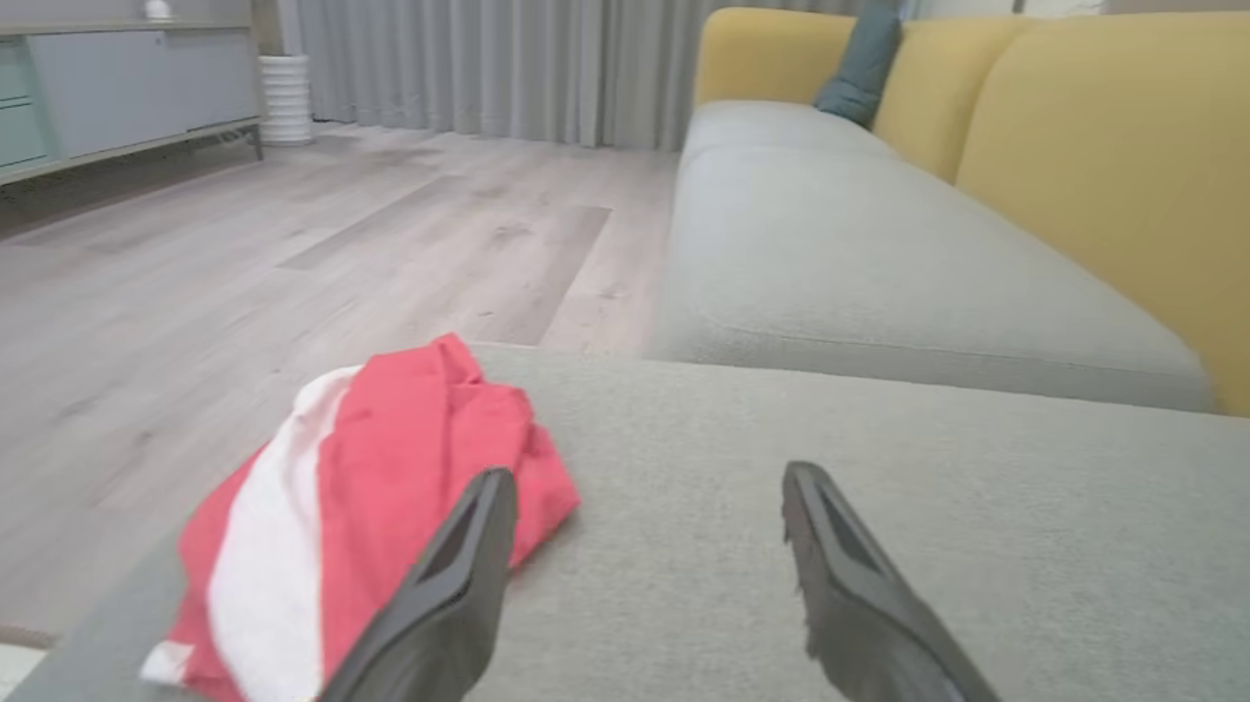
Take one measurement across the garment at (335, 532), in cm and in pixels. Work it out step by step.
Real span ≈ 19.7 cm
Edges: (146, 676), (522, 392)
Span in pixels = √((522 - 146)² + (676 - 392)²) = 471 px
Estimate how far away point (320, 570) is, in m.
0.243
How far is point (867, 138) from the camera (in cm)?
191.7
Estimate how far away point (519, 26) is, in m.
3.429
